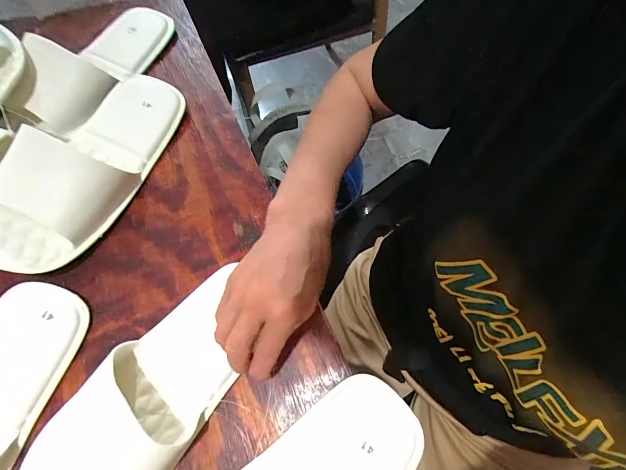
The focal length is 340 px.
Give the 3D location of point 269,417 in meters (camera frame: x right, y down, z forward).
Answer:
(-0.036, 0.156, 0.297)

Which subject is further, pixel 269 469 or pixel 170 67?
pixel 170 67

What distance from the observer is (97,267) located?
1.161 feet

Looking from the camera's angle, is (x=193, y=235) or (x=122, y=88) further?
(x=122, y=88)

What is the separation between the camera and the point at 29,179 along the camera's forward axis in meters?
0.324

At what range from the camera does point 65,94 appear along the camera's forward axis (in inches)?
15.78

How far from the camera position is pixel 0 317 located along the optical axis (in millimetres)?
317

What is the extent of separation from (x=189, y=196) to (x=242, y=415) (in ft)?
0.739

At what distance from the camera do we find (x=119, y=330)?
0.331 meters

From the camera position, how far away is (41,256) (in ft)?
1.106

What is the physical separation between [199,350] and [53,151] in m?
0.229

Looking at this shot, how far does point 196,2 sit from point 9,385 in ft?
2.393

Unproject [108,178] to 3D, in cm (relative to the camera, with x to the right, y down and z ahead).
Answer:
(-20.4, -5.7, 34.9)

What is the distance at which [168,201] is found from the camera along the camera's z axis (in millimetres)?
379

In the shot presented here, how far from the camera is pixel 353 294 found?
48.6cm

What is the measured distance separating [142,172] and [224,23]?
61.4 cm

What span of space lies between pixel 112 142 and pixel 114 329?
8.13 inches

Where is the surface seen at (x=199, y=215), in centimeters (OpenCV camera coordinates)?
(-12.1, -2.1, 37.1)

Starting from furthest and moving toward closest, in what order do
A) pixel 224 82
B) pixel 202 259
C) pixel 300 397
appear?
pixel 224 82
pixel 202 259
pixel 300 397

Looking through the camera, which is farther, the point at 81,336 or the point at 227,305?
the point at 81,336

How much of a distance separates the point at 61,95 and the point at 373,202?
0.476 metres

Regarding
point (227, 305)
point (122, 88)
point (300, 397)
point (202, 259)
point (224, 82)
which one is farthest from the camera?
point (224, 82)

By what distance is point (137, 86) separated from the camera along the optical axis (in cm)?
40.4
